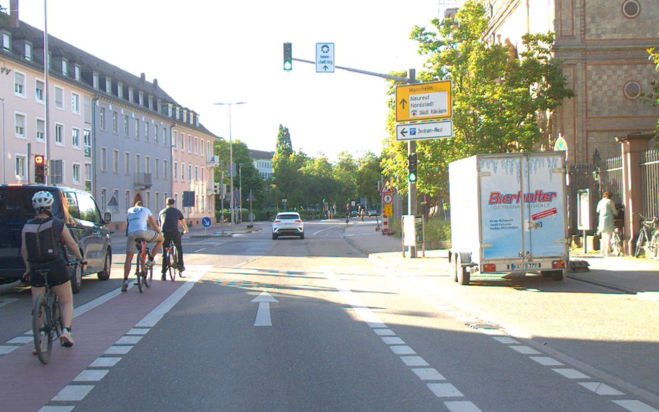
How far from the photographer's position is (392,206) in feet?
147

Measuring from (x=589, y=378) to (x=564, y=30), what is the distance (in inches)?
836

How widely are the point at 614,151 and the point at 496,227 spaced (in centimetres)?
1315

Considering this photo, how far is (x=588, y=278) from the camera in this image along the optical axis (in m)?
16.7

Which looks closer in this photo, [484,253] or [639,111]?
[484,253]

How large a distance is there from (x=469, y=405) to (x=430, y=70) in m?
23.4

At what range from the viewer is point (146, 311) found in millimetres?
12681

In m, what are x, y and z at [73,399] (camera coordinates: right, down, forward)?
(-2.12, 1.53, 6.58)

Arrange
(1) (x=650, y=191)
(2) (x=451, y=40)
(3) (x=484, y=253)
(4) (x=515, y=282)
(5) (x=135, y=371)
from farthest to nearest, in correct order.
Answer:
(2) (x=451, y=40), (1) (x=650, y=191), (4) (x=515, y=282), (3) (x=484, y=253), (5) (x=135, y=371)

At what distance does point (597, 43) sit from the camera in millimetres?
26934

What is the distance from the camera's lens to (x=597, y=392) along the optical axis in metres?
7.09

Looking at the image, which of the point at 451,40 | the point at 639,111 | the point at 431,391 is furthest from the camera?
the point at 451,40

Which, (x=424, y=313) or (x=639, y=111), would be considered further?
(x=639, y=111)

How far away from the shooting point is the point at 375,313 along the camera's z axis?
12.6 metres

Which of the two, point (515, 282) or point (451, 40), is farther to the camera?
point (451, 40)

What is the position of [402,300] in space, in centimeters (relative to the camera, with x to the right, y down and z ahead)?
(135, 165, 1461)

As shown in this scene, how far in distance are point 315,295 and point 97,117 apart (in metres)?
56.6

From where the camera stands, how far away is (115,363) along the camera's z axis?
8.26 m

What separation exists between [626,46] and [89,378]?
23846 mm

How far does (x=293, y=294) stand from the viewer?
15.4 metres

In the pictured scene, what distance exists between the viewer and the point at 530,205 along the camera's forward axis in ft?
51.2

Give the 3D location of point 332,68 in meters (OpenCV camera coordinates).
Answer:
(0.10, -4.08, 24.68)

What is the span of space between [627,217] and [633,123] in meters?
5.83
